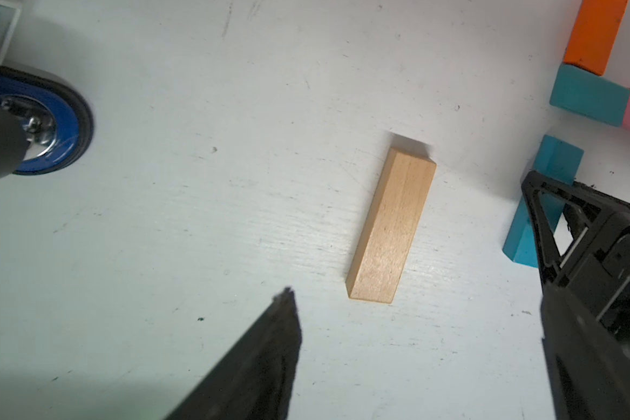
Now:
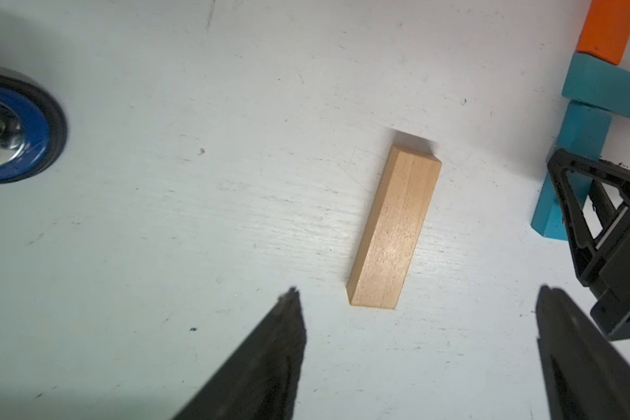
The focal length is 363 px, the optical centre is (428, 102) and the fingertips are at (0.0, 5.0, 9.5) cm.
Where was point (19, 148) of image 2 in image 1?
[50, 143]
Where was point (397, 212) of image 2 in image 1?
[394, 210]
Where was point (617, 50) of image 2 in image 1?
[601, 61]
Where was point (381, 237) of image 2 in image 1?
[379, 234]
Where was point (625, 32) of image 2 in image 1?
[608, 45]
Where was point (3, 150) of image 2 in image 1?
[36, 145]
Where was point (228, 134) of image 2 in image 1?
[239, 134]
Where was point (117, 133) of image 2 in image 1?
[139, 131]
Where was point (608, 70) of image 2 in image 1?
[592, 81]
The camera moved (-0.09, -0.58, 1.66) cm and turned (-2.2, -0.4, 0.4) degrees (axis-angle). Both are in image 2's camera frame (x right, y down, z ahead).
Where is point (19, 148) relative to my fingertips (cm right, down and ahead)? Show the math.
In image 1: (50, 143)
Lens distortion: small
Corrected for the turn = (50, 143) rotated by (2.2, 0.4, -0.4) degrees = (57, 131)
Parallax in x = 57 - 19 = 38 px
Pixels from centre = 57 - 428 = -371 px
Depth = (focal length × move right - pixels from centre × move ahead) / parallax = (363 × (-0.09) - (-371) × 1.66) / 38 = (-32.67 - (-615.86)) / 38 = 583.19 / 38 = 15.3 cm
Right of the camera ≈ -17.3 cm
Down from the camera ≈ 1.8 cm
Offset = (right, down, depth) - fingertips = (-17.3, 1.8, 15.3) - (0.0, 5.0, 9.5) = (-17.3, -3.2, 5.8) cm
Would the fingertips close on that exact spot? no
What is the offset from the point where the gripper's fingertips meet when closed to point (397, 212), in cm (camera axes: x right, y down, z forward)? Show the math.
In image 1: (394, 210)
Lens distortion: small
Corrected for the turn = (394, 210) rotated by (2.2, 0.4, -0.4) degrees = (398, 195)
Parallax in y = 195 - 212 = -17 px
Pixels from centre = 195 - 102 = 93 px
Depth = (focal length × move down - pixels from centre × move ahead) / parallax = (363 × (-0.58) - 93 × 1.66) / (-17) = (-210.54 - 154.38) / (-17) = -364.92 / (-17) = 21.5 cm
Right of the camera ≈ -1.8 cm
Down from the camera ≈ 6.1 cm
Offset = (right, down, depth) - fingertips = (-1.8, 6.1, 21.5) - (0.0, 5.0, 9.5) = (-1.8, 1.1, 12.0) cm
Would the fingertips close on that exact spot? no
